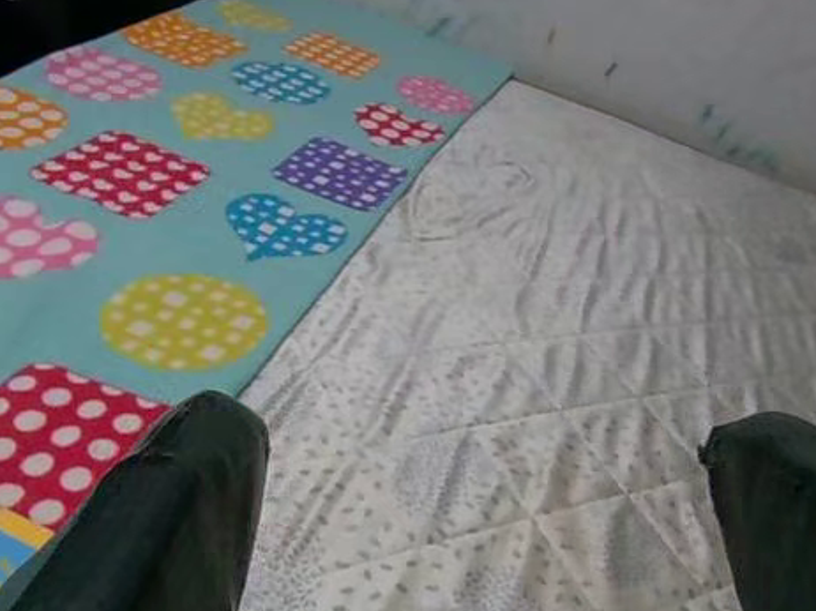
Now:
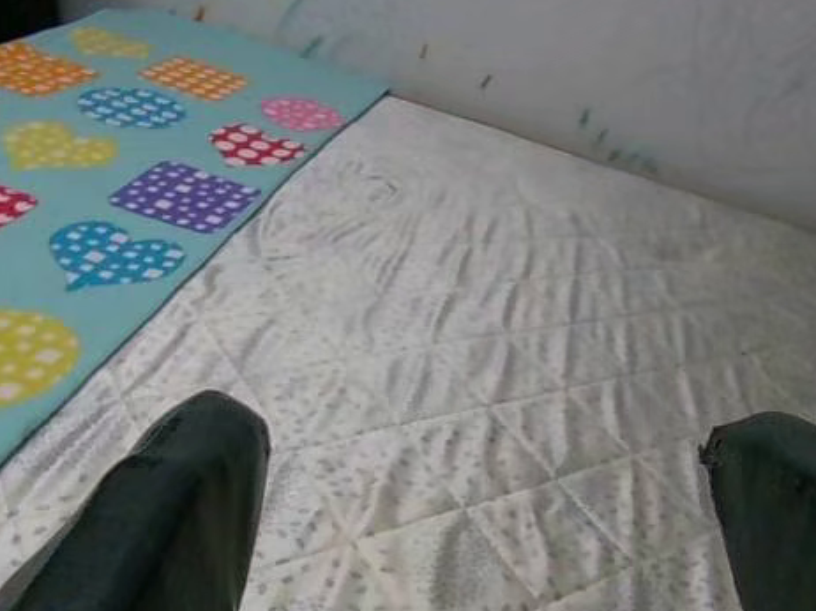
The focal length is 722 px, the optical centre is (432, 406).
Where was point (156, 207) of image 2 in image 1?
[314, 182]
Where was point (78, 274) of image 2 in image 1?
[255, 245]
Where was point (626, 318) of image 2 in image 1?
[759, 320]
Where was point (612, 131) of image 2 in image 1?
[734, 127]
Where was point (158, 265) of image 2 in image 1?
[324, 240]
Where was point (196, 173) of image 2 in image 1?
[347, 151]
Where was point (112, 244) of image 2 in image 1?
[280, 217]
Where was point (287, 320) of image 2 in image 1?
[447, 301]
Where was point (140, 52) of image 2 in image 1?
[282, 25]
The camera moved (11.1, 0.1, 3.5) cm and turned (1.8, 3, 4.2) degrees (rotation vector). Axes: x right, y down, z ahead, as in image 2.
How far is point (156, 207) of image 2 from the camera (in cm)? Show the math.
Same point in image 1: (314, 182)
Lens distortion: small
Without the rotation = (314, 182) rotated by (-1.8, -3, -4.2) degrees = (261, 215)
Shift in x = 261 - 156 = 105 px
Pixels from centre = 261 - 432 = -171 px
Depth = (focal length * move right - pixels from centre * move ahead) / shift = (722 * 11.1 - (-171) * 3.5) / 105 = (8014.2 - (-598.5)) / 105 = 8612.7 / 105 = 82.0 cm
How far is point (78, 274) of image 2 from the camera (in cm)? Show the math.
Same point in image 1: (255, 245)
Lens distortion: small
Without the rotation = (255, 245) rotated by (-1.8, -3, -4.2) degrees = (205, 281)
Shift in x = 205 - 78 = 127 px
Pixels from centre = 205 - 432 = -227 px
Depth = (focal length * move right - pixels from centre * move ahead) / shift = (722 * 11.1 - (-227) * 3.5) / 127 = (8014.2 - (-794.5)) / 127 = 8808.7 / 127 = 69.4 cm
